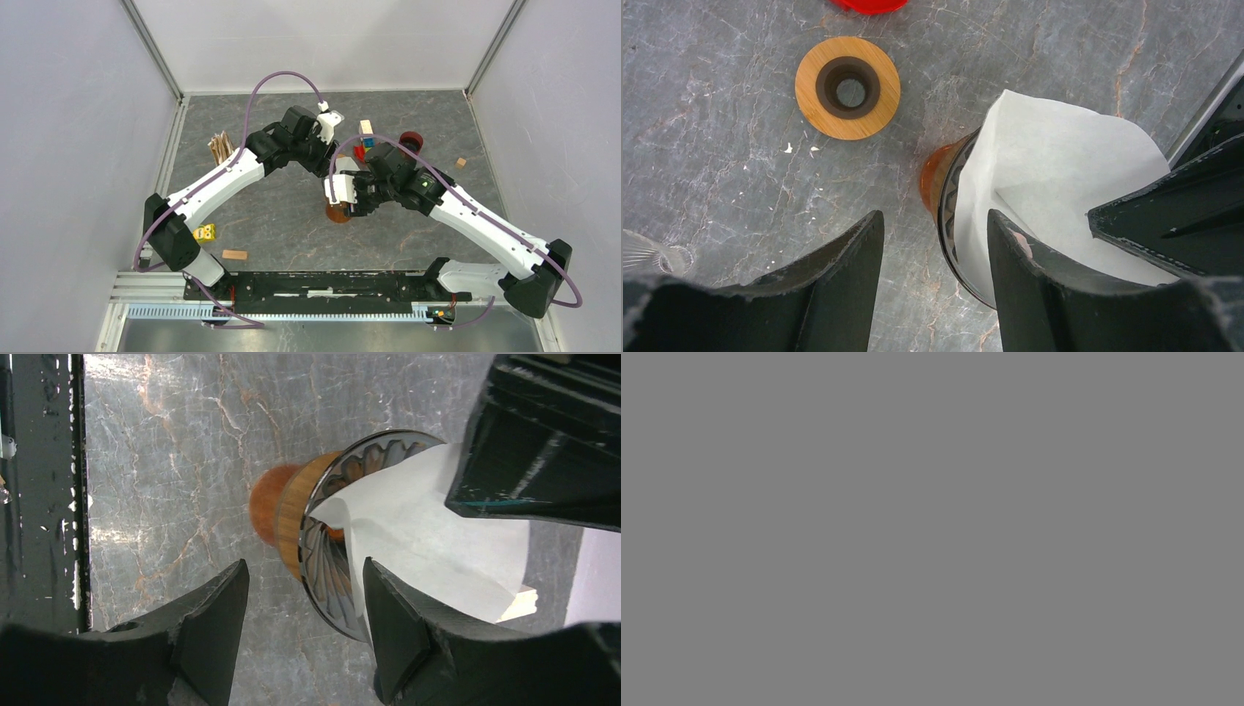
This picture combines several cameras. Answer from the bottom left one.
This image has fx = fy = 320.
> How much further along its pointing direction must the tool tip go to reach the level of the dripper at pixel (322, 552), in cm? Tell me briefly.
0.8cm ahead.
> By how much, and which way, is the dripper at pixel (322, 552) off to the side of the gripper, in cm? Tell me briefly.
About 0.8cm right, I think.
